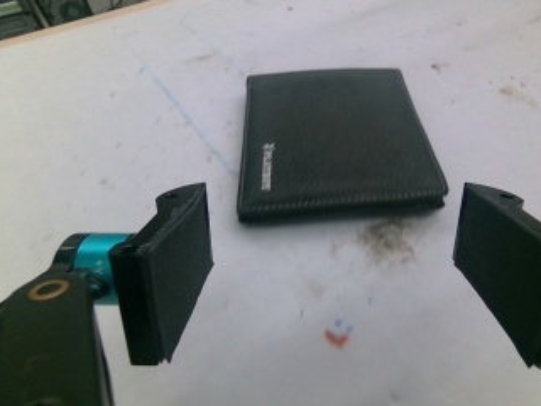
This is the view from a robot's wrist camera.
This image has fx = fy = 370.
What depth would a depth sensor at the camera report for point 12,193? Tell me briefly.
Approximately 211 millimeters.
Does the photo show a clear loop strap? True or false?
false
